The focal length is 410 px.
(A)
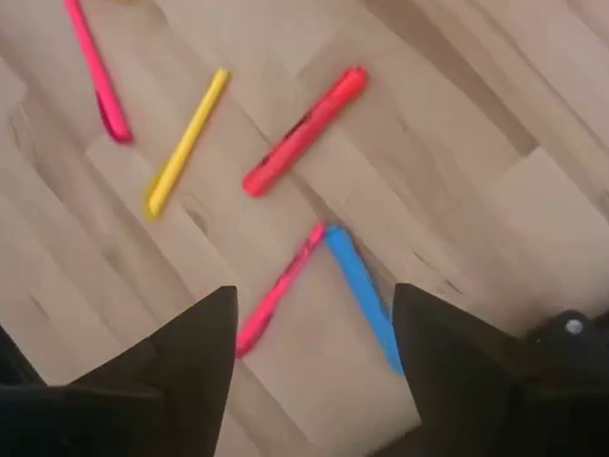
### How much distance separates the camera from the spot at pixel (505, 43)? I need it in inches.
about 11.1 in

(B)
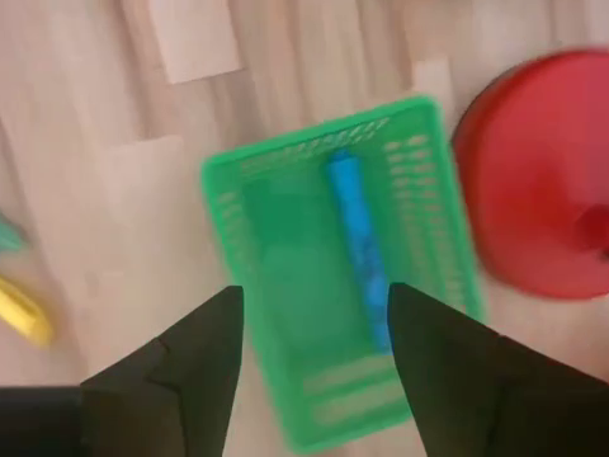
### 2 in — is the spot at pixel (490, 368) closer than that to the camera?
nope

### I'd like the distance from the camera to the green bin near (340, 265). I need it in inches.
about 9.9 in

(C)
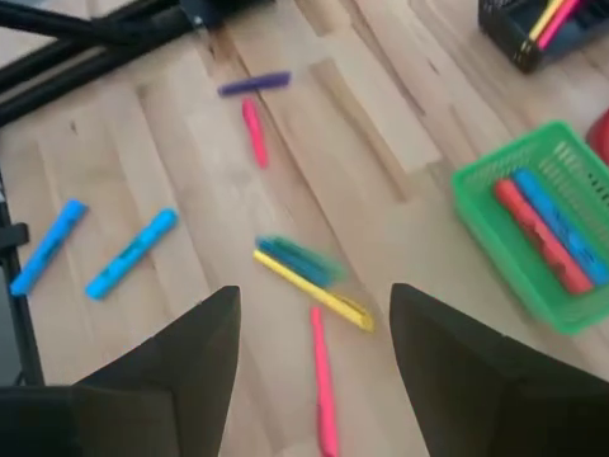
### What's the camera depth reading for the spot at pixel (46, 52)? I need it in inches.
about 20.5 in

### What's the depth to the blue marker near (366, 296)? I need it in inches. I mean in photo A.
about 12.1 in

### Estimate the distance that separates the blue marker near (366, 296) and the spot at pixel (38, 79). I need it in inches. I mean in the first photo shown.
about 13.4 in

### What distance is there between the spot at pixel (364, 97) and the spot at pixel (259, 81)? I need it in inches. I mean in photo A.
about 3.2 in

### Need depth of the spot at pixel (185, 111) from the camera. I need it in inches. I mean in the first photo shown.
about 13.0 in

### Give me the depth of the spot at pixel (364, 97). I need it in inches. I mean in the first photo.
about 11.9 in

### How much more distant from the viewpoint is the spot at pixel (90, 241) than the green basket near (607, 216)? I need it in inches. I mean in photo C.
about 3.4 in

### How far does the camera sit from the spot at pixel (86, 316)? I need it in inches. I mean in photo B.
about 9.2 in

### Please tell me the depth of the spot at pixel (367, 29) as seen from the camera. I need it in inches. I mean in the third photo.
about 19.5 in

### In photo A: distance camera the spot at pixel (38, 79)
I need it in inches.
about 13.8 in

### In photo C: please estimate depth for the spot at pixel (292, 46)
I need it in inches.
about 19.7 in

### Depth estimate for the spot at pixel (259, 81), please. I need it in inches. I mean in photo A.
about 12.4 in

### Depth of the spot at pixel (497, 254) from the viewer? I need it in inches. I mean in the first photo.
about 11.8 in

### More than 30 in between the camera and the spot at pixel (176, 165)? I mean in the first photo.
nope

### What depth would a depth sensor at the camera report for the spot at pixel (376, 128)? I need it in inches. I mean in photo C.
about 17.8 in

